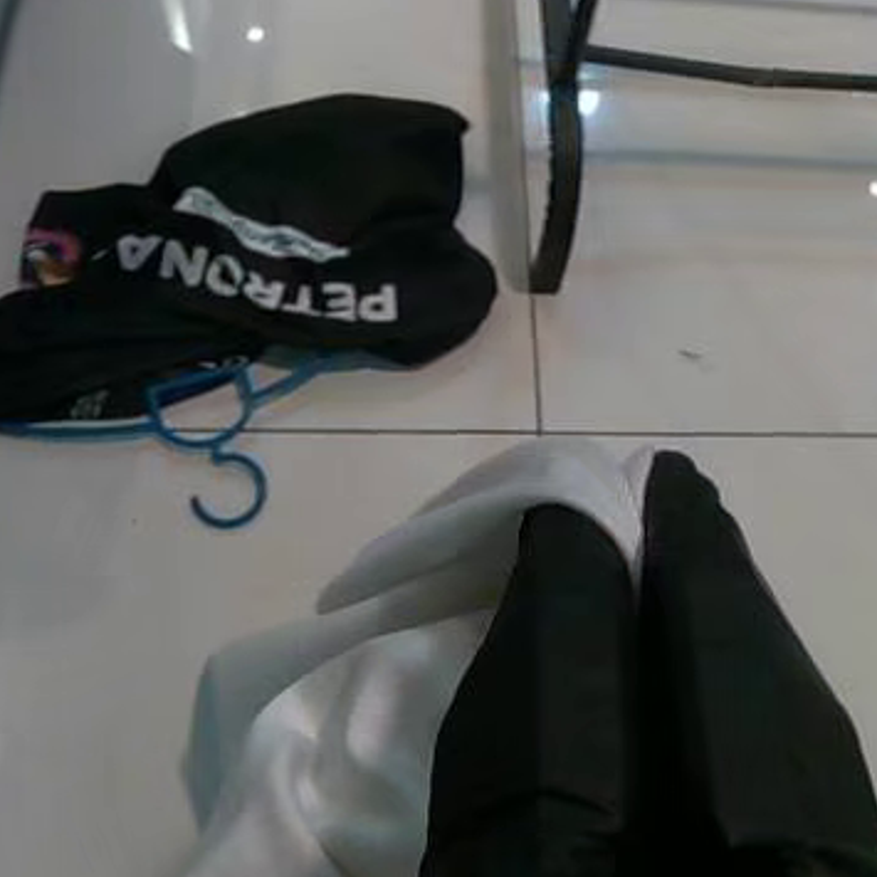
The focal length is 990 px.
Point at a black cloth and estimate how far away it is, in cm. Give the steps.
Location: (292, 228)
Endpoints: (0, 297), (455, 216)
Size in pixels = √((455 − 0)² + (297 − 216)²) = 462 px
True size ≈ 34.5 cm
Distance from the camera = focal length × true size ÷ size in pixels = 990 × 34.5 ÷ 462 = 73.9 cm
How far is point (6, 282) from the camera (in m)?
0.74
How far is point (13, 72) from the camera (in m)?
0.83
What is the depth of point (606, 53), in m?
0.80
